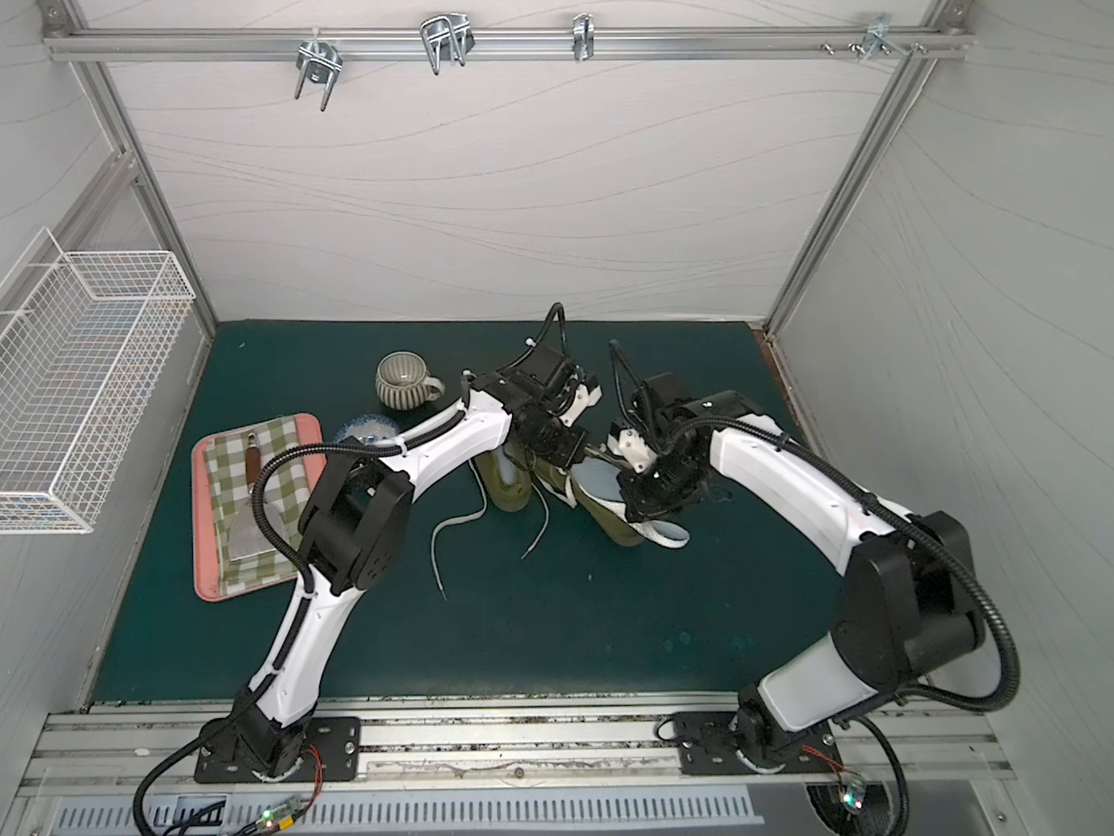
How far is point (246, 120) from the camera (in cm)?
92.8
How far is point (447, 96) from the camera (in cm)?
90.5
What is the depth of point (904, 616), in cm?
44.8
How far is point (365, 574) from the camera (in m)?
0.561
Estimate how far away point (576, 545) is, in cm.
93.0
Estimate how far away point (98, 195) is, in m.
0.860
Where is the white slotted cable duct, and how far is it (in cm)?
(231, 812), 71.3 cm
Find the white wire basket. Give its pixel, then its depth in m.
(31, 424), 0.692 m
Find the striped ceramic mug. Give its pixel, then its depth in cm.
(403, 379), 114.2 cm
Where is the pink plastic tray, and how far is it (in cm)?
(308, 429), 106.3 cm
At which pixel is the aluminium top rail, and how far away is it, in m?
(791, 40), 0.823 m
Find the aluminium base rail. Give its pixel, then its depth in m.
(67, 756), 0.760 m
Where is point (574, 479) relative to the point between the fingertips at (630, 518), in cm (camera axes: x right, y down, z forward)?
-7.3, -4.9, 4.9
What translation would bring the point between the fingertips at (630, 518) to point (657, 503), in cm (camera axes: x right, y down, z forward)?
0.9, -4.2, -9.6
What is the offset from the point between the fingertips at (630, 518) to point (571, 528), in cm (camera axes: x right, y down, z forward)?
-7.3, 3.3, 7.5
